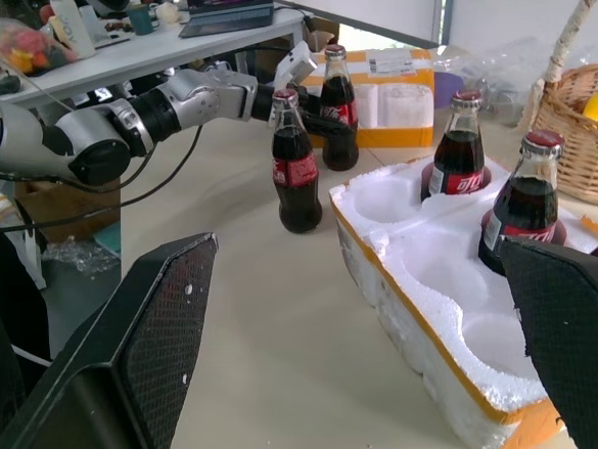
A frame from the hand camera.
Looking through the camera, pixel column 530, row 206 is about 293 millimetres away.
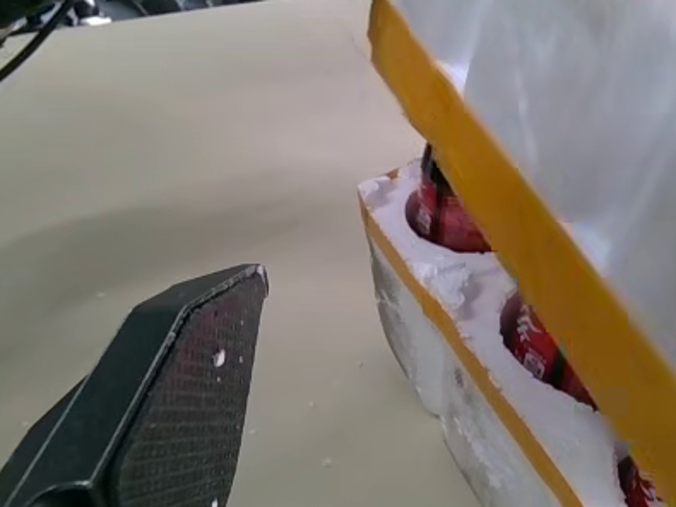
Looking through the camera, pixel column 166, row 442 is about 69 millimetres away.
